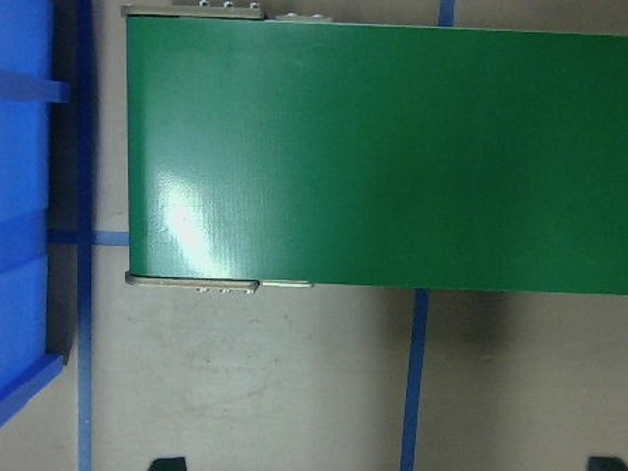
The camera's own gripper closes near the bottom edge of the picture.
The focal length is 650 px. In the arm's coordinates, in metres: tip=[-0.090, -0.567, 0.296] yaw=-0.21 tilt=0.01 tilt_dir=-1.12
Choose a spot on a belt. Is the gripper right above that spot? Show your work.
Belt: at (451, 148)
Where the gripper would land: (363, 286)
Error right in the image ≈ 0.053 m
Error up in the image ≈ 0.080 m
Image right, in the arm's axes = (cos(yaw), sin(yaw)) = (cos(-0.21), sin(-0.21)) = (0.978, -0.208)
Image up, in the arm's axes = (-sin(yaw), cos(yaw)) = (0.208, 0.978)
Move = error right × image right + error up × image up = 0.053 × (0.978, -0.208) + 0.080 × (0.208, 0.978) = (0.068, 0.067) m
Goal = tip + move = (-0.090, -0.567) + (0.068, 0.067) = (-0.022, -0.500) m
Length of the move = √(0.068² + 0.067²) = 0.095 m
Lined up (within 0.02 m)? 0.095 ≥ 0.02, so no
